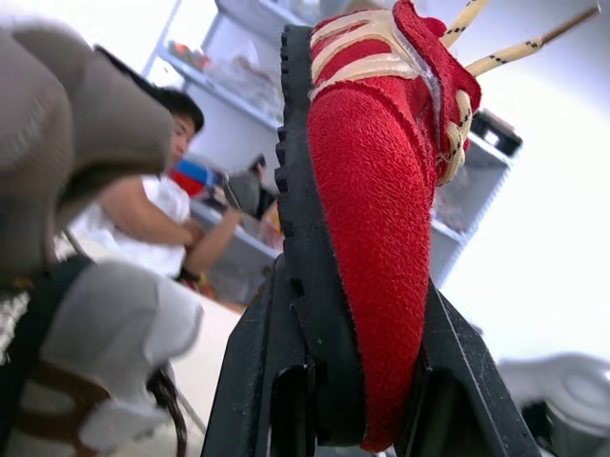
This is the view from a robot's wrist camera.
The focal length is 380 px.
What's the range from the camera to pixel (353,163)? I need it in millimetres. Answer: 65 millimetres
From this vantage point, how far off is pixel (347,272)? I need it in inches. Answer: 2.4 inches
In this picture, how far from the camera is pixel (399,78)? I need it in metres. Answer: 0.084 metres
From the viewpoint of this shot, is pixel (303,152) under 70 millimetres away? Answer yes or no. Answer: No
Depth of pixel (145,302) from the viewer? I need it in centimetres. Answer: 16.1 centimetres
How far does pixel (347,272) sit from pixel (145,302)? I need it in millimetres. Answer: 127 millimetres
